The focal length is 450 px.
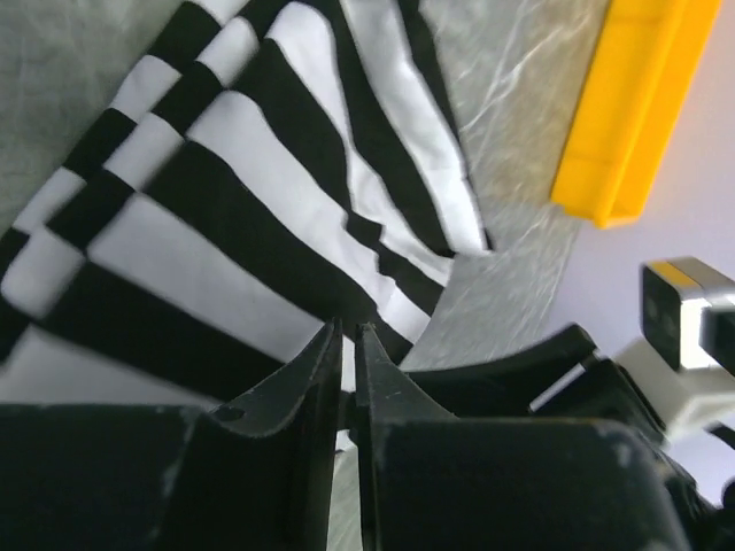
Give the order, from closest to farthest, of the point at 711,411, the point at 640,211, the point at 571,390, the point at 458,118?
the point at 711,411, the point at 571,390, the point at 458,118, the point at 640,211

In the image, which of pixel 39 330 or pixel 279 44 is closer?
pixel 39 330

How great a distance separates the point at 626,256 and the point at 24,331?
69.8 cm

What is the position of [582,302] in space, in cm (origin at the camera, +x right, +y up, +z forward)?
(32.8, -3.6, 67.6)

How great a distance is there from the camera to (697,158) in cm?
58.0

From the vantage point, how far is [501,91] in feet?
1.016

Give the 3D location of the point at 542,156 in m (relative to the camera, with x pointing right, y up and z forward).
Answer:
(0.165, 0.114, 0.419)

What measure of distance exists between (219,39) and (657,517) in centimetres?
15.2

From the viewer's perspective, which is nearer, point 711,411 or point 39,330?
point 39,330

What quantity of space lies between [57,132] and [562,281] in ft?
2.234

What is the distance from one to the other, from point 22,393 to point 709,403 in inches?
9.11

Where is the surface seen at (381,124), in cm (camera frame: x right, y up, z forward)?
(0.6, 6.2, 18.0)

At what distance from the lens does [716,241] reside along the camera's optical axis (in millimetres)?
578

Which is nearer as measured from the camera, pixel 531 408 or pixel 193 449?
pixel 193 449

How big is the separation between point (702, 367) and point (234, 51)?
8.49 inches

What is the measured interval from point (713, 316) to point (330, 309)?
15.3 centimetres

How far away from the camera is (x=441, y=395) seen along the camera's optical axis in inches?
9.23

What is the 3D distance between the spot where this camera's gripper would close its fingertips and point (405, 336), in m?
0.104

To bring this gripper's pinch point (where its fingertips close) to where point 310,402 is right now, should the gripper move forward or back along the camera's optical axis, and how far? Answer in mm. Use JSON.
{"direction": "back", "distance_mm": 55}

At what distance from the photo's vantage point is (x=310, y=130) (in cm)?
15.3

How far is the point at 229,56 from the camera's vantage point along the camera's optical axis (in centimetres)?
13.5

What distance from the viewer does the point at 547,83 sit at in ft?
1.209

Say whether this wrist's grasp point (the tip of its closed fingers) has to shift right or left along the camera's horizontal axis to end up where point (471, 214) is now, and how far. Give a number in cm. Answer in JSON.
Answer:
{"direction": "right", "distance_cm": 5.7}

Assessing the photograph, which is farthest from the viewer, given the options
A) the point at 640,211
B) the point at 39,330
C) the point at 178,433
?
the point at 640,211

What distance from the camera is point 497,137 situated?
0.330 m

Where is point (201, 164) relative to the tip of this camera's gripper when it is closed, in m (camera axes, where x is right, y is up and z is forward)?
(-0.042, 0.051, -0.019)

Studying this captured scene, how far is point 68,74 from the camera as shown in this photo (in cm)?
11.7
